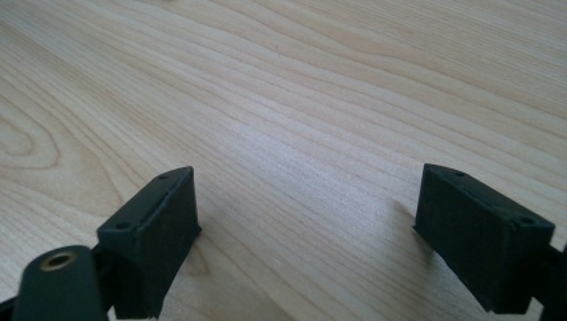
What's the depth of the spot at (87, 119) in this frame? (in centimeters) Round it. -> It's 13 cm away.
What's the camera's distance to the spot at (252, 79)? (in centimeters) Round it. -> About 14 cm from the camera.
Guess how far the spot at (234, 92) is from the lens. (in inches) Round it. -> It's 5 in away.
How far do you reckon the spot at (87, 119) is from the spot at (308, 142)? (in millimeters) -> Just about 101 mm.
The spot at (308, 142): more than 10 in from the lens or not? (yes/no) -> No
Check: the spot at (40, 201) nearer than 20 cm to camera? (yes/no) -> Yes
